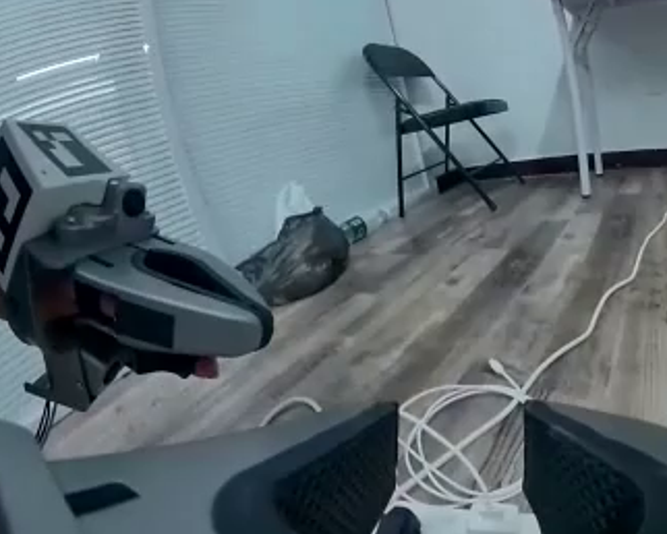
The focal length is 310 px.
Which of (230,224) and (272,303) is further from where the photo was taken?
(230,224)

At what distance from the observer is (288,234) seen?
3.126 feet

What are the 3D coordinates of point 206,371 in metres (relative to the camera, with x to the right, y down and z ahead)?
(-0.080, 0.062, 0.197)

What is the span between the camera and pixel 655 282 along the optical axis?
360mm

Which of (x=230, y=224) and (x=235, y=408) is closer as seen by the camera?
(x=235, y=408)

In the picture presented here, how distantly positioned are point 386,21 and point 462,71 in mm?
482

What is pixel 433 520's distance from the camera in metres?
0.237

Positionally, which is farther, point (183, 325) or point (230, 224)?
point (230, 224)

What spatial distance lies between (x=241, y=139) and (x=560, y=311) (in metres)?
1.097

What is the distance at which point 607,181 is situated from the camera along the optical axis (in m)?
0.918

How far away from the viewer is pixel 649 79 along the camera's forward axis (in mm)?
725

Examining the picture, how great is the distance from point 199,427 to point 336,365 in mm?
273

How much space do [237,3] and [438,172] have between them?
1263 millimetres

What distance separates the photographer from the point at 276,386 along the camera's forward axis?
58.7cm

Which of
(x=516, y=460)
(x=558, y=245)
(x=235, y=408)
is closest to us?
(x=516, y=460)

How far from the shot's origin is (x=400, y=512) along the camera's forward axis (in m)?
0.238

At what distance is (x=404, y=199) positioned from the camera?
1.535 meters

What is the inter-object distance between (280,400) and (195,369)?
382 mm

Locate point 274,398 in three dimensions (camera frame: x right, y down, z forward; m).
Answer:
(-0.111, 0.226, 0.556)

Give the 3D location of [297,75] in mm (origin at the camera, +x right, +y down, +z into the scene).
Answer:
(-184, -740, 1167)

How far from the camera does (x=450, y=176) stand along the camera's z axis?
5.511 ft

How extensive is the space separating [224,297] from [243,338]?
0.035 metres

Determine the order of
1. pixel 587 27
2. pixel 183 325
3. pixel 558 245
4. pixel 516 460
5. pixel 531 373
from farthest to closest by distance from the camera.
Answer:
pixel 587 27 > pixel 558 245 > pixel 531 373 > pixel 516 460 > pixel 183 325
